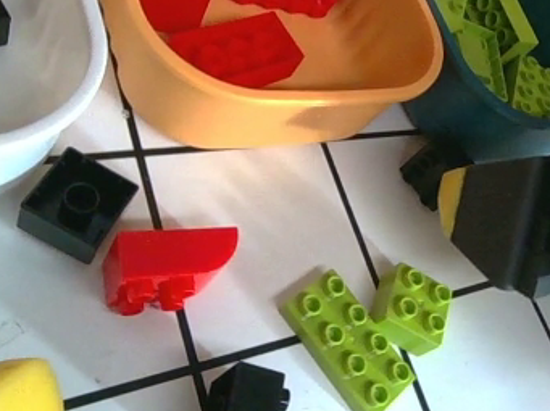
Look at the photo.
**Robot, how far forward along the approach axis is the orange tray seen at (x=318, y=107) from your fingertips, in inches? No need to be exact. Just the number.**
8

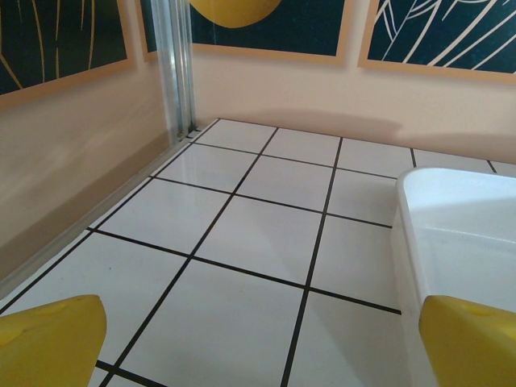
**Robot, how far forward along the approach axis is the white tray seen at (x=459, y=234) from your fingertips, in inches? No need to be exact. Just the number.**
7

